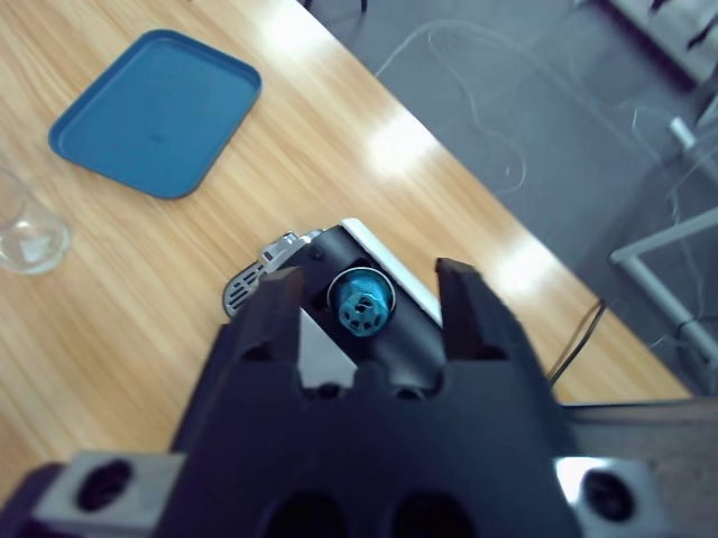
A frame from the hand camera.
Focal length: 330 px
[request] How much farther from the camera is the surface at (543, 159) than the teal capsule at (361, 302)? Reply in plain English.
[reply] The gap is 1.591 m.
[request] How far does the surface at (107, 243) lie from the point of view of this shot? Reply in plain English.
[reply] 0.352 m, roughly.
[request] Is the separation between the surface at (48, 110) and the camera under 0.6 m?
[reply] Yes
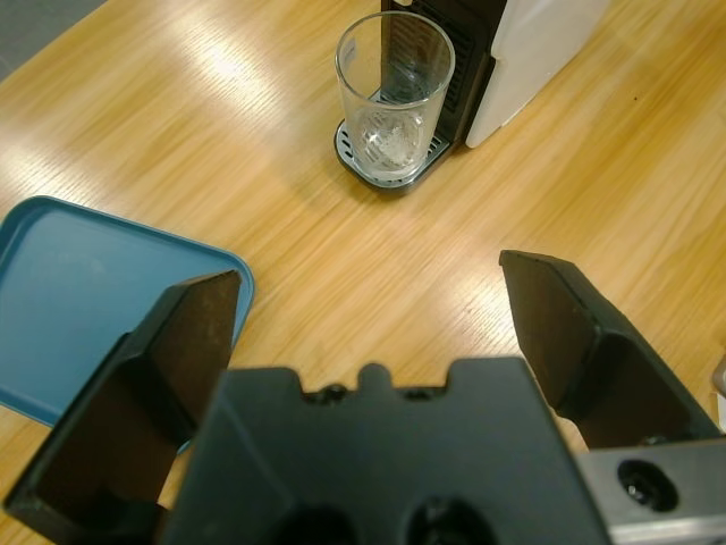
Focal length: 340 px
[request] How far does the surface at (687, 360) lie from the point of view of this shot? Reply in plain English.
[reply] 0.269 m, roughly.
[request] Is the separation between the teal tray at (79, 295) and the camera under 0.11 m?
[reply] No
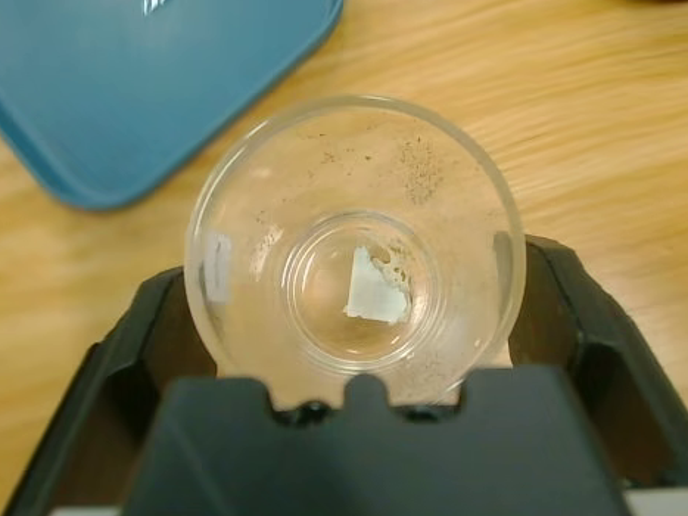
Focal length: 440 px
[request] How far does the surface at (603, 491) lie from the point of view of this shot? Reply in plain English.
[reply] 0.042 m, roughly.
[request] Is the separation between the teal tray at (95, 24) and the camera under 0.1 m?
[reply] No
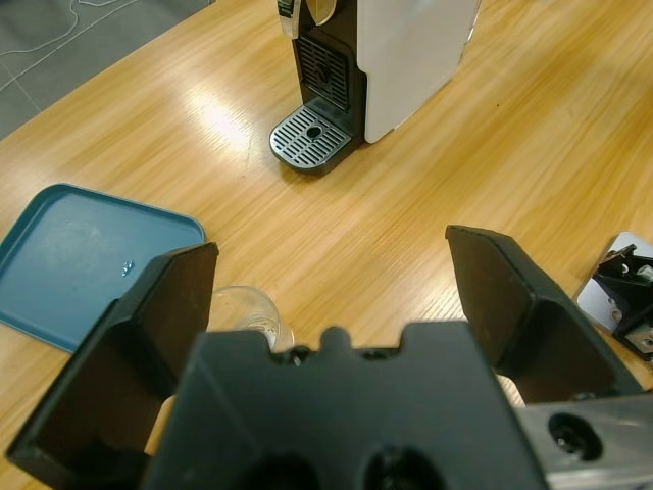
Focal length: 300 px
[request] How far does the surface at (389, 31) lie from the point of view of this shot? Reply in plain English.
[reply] 0.263 m, roughly.
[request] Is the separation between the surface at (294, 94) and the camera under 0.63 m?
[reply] Yes
